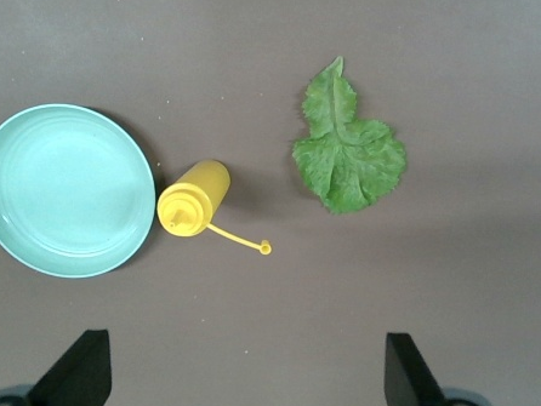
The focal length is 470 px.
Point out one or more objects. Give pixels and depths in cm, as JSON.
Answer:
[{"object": "lettuce leaf", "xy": [347, 146], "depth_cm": 51.6}]

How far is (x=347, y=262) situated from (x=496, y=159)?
0.687 ft

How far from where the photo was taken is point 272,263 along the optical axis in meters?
0.567

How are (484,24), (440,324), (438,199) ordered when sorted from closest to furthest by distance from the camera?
(484,24)
(438,199)
(440,324)

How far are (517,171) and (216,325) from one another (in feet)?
1.317

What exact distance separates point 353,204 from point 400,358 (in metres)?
0.409

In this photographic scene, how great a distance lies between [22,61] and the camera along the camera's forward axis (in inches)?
20.14

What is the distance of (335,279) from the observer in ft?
1.869

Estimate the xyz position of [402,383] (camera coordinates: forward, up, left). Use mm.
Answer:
(129, -49, -36)

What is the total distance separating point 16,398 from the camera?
0.388 feet

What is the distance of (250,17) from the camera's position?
49.4 centimetres

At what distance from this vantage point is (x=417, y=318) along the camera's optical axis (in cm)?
58.0

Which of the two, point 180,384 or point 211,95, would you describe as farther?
point 180,384

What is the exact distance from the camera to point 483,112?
0.513 metres

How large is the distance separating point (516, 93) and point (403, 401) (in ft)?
1.576

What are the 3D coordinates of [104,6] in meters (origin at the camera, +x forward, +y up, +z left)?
(0.494, 0.211, 0.178)

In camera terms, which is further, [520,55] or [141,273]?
[141,273]

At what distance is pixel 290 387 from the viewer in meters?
0.609
